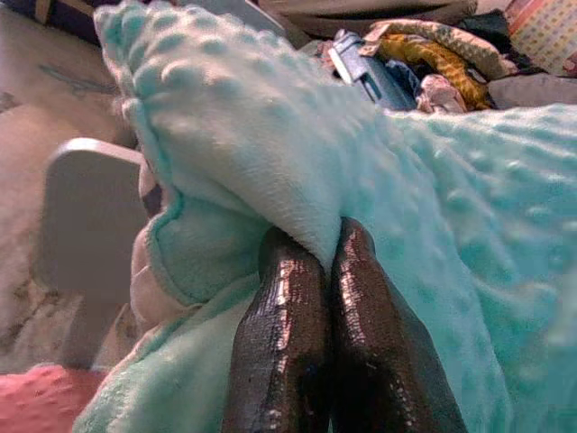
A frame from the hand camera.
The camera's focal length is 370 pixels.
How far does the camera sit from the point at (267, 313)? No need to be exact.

6 cm

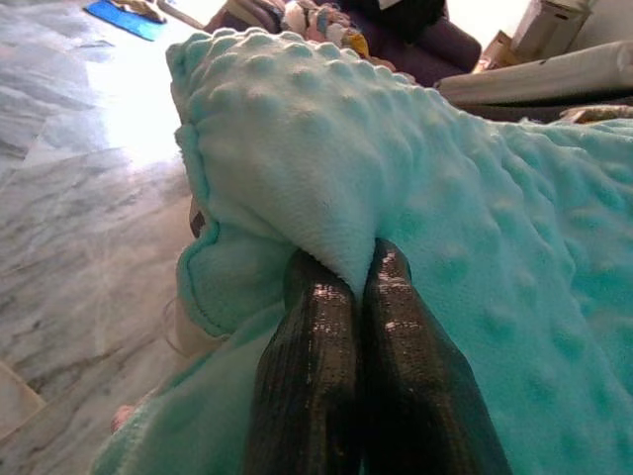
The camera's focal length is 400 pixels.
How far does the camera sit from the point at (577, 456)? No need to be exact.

10 cm

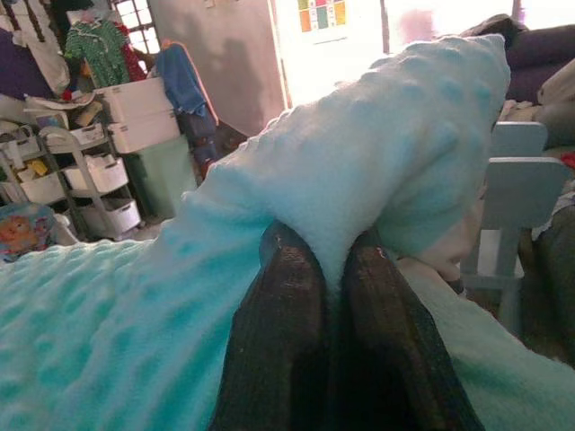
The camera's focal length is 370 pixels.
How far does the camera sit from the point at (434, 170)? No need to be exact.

11 cm

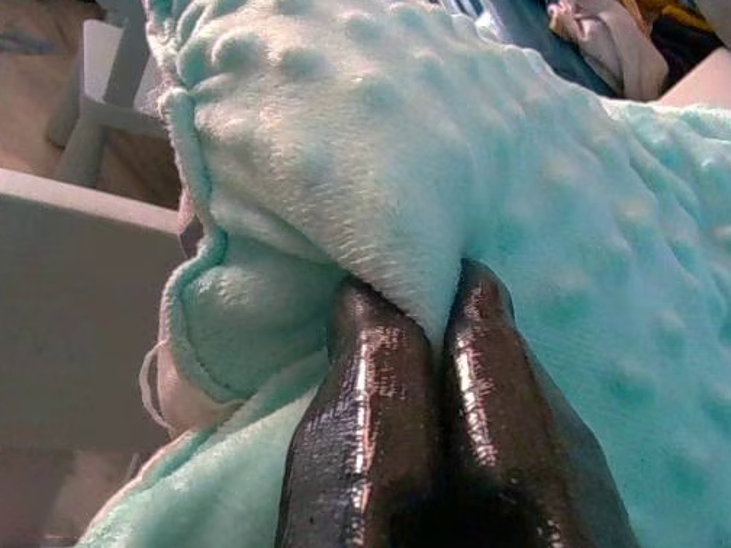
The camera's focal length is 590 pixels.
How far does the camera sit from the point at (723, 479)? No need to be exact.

11 cm

